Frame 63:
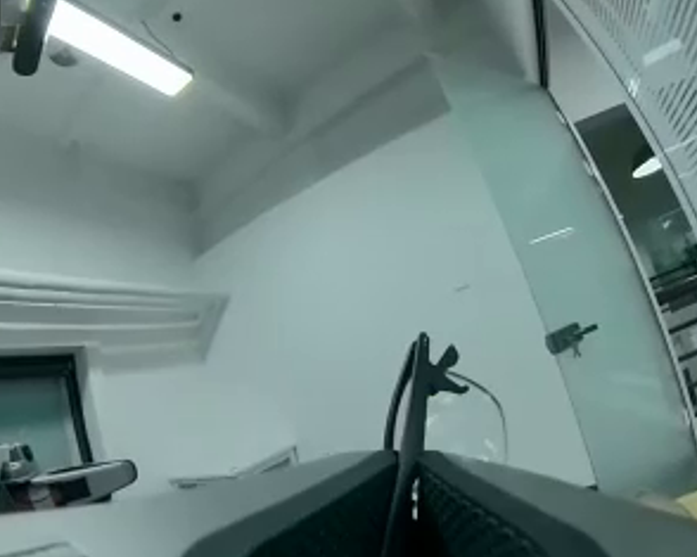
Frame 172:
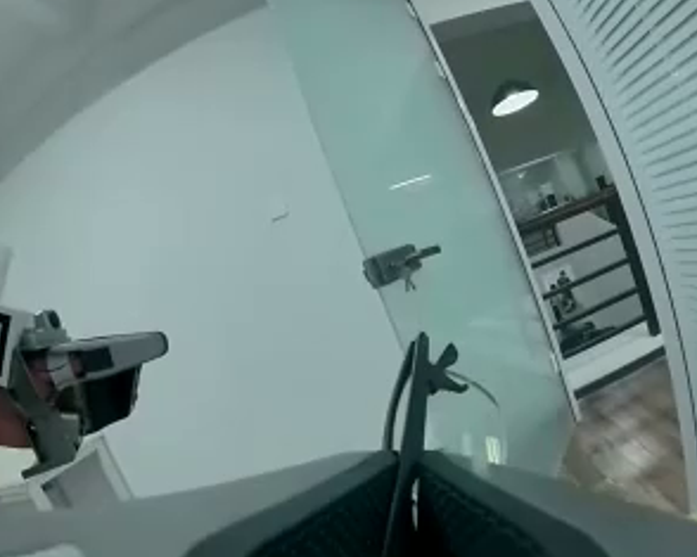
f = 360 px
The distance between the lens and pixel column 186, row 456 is 1.79 metres.
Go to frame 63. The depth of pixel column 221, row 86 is 2.37 metres.
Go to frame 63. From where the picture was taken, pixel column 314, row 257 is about 2.57 metres away.
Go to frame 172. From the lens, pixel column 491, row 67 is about 3.01 metres away.
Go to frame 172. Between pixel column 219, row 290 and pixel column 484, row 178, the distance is 1.32 metres.
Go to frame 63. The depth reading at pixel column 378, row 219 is 2.33 metres.
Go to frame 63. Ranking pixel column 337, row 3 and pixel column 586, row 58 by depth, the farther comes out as pixel column 337, row 3.
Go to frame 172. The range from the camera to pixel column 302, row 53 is 0.83 metres.
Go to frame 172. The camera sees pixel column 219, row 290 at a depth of 1.71 metres.
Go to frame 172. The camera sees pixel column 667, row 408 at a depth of 1.13 metres.
